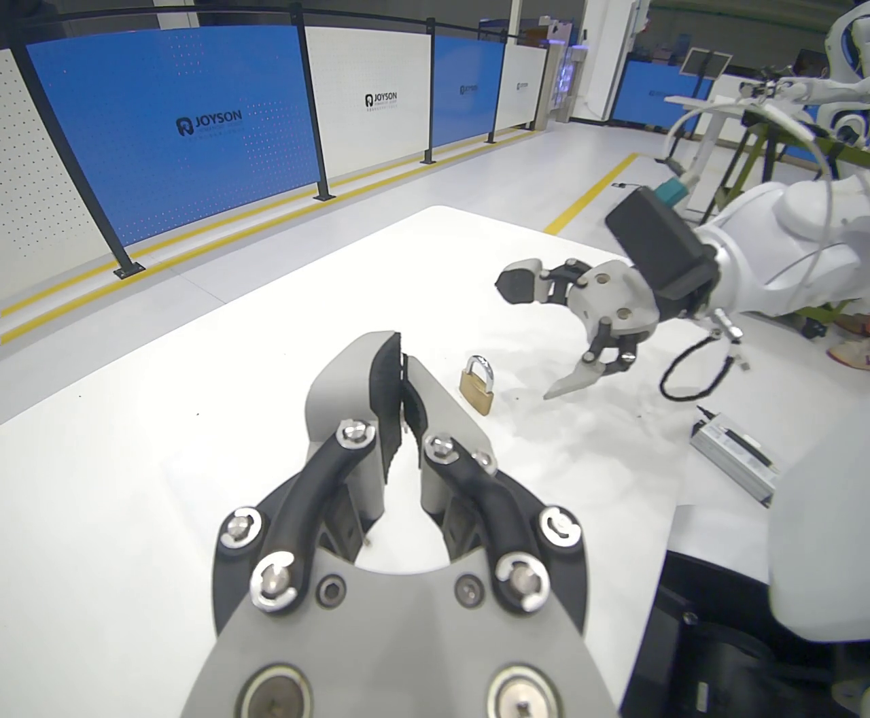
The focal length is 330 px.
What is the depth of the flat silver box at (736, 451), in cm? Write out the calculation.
True size ≈ 12.7 cm
Endpoints: (721, 470), (749, 436)
Apparent size = sqrt((749 - 721)^2 + (470 - 436)^2) = 44 px
Depth = focal length * true size / apparent size = 330 * 12.7 / 44 = 95.2 cm
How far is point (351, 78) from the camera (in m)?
2.265
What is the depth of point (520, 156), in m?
3.474
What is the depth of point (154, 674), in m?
0.190
